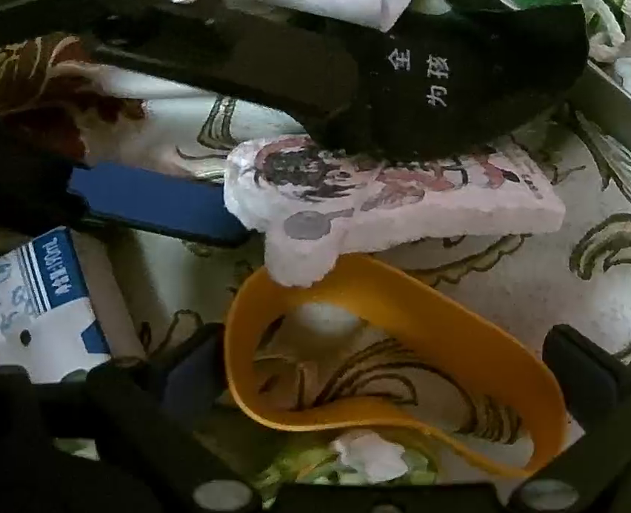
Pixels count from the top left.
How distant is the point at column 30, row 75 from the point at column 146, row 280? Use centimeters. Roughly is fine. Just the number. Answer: 11
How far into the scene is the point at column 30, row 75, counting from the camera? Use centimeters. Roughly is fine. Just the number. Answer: 21
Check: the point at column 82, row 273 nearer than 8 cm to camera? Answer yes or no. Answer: no
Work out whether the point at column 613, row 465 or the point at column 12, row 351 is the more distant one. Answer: point at column 12, row 351
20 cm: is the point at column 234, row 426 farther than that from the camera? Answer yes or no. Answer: no
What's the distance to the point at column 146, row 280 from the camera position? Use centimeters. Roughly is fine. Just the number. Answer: 19
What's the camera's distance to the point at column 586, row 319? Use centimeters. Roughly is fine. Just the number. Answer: 18
